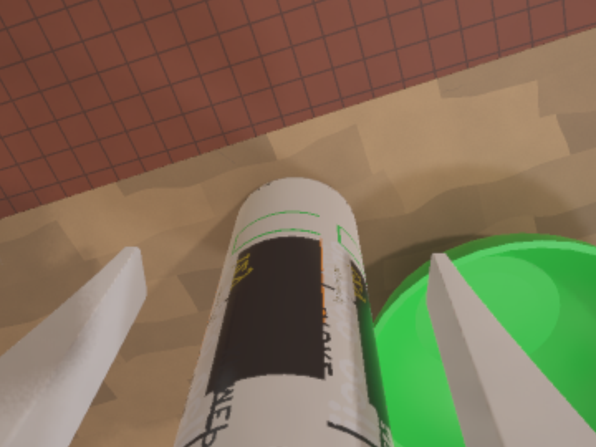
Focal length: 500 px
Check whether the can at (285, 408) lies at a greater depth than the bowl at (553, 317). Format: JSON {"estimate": false}
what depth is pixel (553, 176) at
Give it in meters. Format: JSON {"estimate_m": 0.208}
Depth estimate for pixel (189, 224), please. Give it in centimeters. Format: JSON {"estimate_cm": 22.4}
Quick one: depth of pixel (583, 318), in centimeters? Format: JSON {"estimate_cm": 23.2}
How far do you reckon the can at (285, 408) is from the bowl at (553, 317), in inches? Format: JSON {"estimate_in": 7.2}
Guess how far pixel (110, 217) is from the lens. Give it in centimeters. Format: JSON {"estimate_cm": 22.3}
